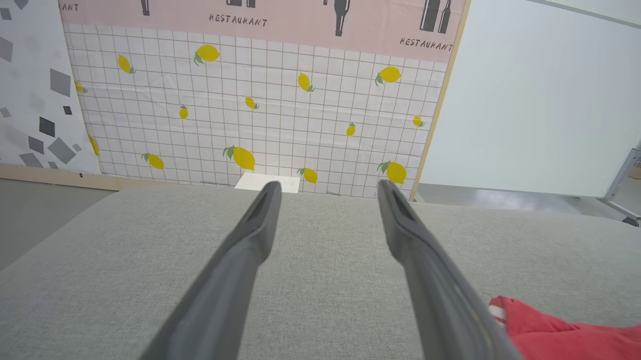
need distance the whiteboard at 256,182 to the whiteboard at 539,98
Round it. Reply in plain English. The Euclidean distance from the whiteboard at 256,182 to the whiteboard at 539,98 measures 125cm.
